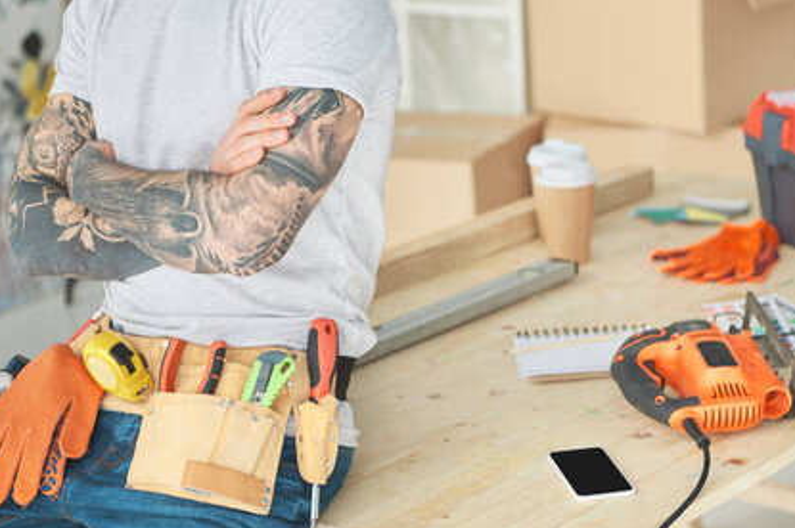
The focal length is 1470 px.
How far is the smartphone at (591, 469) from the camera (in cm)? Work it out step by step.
Edge pixels: (549, 454), (633, 492)
Actual span parallel to the image plane ≈ 10.8 cm
Span in the image = √((633 - 549)² + (492 - 454)²) = 92 px
Distance from the camera = focal length · actual span / span in the image = 1470 · 10.8 / 92 = 172.6 cm
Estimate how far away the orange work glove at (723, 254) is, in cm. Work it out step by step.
Edge pixels: (651, 261), (781, 242)
Actual span parallel to the image plane ≈ 21.8 cm
Span in the image = √((781 - 651)² + (261 - 242)²) = 131 px
Distance from the camera = focal length · actual span / span in the image = 1470 · 21.8 / 131 = 244.6 cm
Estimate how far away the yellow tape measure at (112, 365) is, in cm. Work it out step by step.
Edge pixels: (88, 338), (145, 395)
Actual span parallel to the image plane ≈ 10.1 cm
Span in the image = √((145 - 88)² + (395 - 338)²) = 81 px
Distance from the camera = focal length · actual span / span in the image = 1470 · 10.1 / 81 = 183.3 cm
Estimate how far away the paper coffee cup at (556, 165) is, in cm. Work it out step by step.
Edge pixels: (527, 166), (592, 166)
Actual span parallel to the image plane ≈ 11.1 cm
Span in the image = 592 - 527 = 65 px
Distance from the camera = focal length · actual span / span in the image = 1470 · 11.1 / 65 = 251.0 cm
